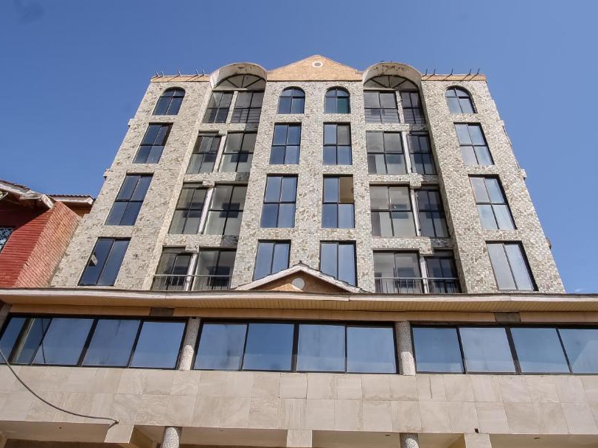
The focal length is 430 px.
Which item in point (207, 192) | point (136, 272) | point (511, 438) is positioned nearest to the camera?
point (511, 438)

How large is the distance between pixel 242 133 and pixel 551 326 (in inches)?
719

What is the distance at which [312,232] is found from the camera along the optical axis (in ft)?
65.1

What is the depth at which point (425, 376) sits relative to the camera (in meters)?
13.7

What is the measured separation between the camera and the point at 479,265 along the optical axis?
1834cm

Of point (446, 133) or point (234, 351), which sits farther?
point (446, 133)

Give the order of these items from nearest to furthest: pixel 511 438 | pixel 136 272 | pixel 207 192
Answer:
pixel 511 438 < pixel 136 272 < pixel 207 192

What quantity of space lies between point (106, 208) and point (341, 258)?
1160cm

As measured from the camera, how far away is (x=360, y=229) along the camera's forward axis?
782 inches

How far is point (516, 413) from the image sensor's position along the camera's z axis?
13.0 metres

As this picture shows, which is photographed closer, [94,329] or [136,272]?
[94,329]

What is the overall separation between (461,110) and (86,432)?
24.0 m

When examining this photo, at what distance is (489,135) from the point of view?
23382mm

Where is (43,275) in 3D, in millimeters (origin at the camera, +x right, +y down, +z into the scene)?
(-10632, 2132, 17593)

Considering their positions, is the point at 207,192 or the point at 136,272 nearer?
the point at 136,272

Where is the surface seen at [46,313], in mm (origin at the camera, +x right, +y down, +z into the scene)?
(-9302, 3291, 15511)

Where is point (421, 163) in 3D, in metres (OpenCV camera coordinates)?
(6.63, -3.26, 23.38)

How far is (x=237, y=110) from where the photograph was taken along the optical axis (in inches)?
1052

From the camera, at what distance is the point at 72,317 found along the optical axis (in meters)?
15.5

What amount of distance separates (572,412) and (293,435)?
27.7ft

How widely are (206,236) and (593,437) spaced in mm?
16442

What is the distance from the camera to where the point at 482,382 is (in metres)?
13.5

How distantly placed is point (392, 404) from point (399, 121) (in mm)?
17239
